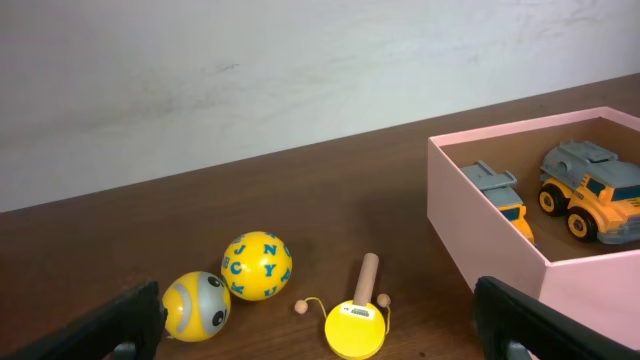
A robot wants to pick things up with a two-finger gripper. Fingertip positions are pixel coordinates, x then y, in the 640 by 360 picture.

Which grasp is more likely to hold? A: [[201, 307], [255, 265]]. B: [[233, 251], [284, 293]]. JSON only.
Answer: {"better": "B", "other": "too_narrow"}

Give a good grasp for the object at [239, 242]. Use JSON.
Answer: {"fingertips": [[218, 268], [243, 304]]}

